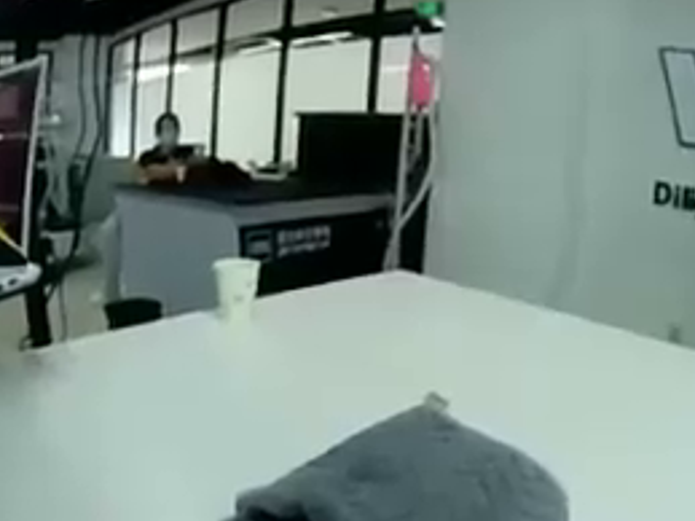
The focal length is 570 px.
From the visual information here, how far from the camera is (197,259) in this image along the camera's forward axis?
261.2 centimetres

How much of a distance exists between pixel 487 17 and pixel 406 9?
51.50 inches

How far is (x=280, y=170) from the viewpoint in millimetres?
4030

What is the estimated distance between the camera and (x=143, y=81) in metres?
6.30

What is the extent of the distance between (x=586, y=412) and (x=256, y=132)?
4810mm

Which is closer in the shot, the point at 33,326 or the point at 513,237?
the point at 33,326

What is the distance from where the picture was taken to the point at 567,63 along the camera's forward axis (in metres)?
2.47

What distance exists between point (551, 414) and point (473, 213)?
94.97 inches

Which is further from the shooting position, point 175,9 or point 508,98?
point 175,9

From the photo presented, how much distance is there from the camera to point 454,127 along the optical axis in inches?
115.03

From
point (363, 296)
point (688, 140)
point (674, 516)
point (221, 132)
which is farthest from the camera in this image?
point (221, 132)

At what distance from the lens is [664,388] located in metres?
0.68

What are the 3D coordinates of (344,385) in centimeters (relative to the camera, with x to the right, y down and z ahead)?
(-0.4, 15.1, 68.2)

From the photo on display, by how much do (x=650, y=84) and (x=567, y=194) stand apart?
68.3cm

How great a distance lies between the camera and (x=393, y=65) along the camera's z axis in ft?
13.08

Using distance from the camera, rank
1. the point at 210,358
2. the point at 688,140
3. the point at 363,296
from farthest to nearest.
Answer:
the point at 688,140 > the point at 363,296 > the point at 210,358

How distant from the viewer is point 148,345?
0.78 meters

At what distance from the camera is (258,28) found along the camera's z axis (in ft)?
16.16

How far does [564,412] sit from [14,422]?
62.8cm

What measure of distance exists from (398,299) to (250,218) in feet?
4.89

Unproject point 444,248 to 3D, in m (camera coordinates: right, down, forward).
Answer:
(0.528, -0.068, 3.095)

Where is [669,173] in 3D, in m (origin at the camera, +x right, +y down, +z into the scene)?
(1.444, -0.428, 2.274)

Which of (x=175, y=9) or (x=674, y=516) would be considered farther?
(x=175, y=9)
